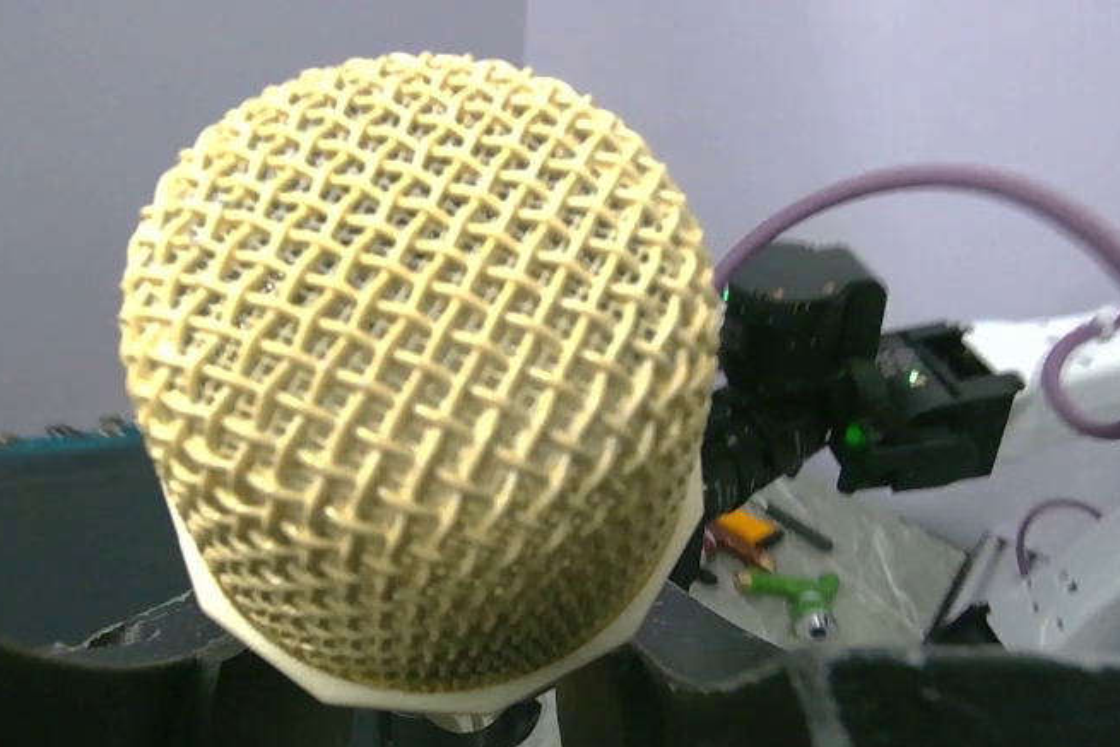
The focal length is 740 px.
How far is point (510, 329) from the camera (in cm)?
6.1
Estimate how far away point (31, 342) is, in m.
0.66
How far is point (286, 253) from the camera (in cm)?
6.1
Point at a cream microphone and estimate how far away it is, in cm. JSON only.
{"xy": [419, 376], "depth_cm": 5.9}
